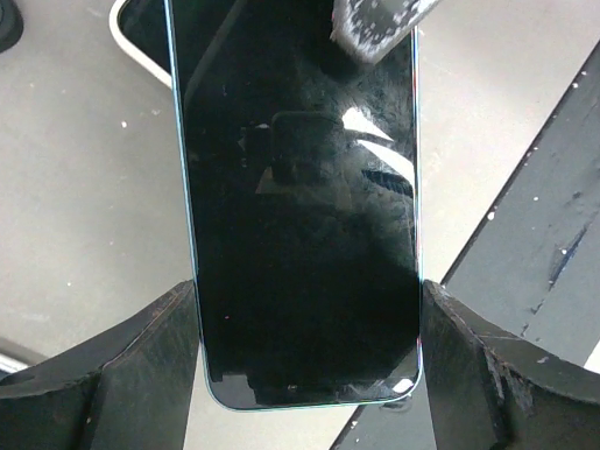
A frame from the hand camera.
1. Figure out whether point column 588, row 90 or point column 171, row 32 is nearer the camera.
point column 171, row 32
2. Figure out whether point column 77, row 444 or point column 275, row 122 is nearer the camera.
point column 77, row 444
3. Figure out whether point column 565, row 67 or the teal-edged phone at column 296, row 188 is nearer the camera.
the teal-edged phone at column 296, row 188
